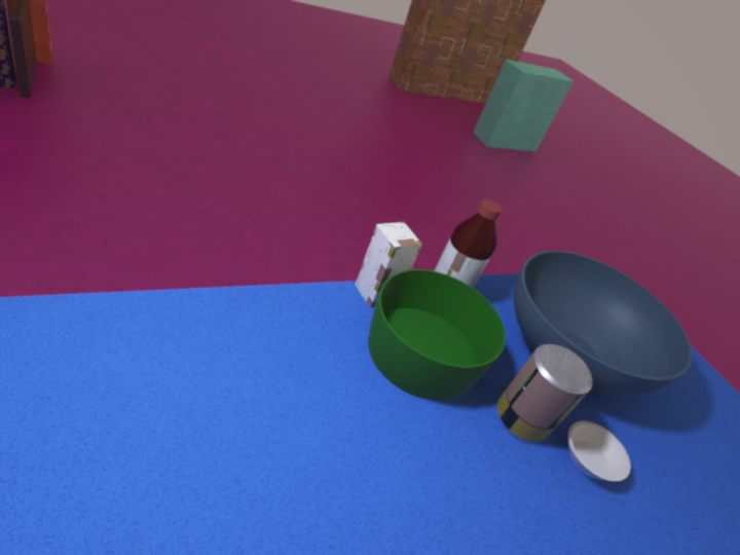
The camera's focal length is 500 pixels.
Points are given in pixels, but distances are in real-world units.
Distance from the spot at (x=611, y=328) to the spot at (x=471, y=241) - 12.1 inches
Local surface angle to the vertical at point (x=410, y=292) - 6°
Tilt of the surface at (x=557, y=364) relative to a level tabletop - 0°
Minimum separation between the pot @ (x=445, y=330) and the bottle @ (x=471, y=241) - 0.8 inches
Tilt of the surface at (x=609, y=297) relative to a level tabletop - 64°
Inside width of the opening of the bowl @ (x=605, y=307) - 9.8 inches
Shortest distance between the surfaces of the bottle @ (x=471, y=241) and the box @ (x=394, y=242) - 2.4 inches
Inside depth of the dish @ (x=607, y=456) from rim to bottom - 0.8 inches
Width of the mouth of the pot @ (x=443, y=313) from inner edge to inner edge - 6.7 inches
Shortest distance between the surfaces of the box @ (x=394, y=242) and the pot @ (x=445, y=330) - 0.4 inches
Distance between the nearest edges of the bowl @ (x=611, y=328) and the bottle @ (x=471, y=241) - 1.9 inches
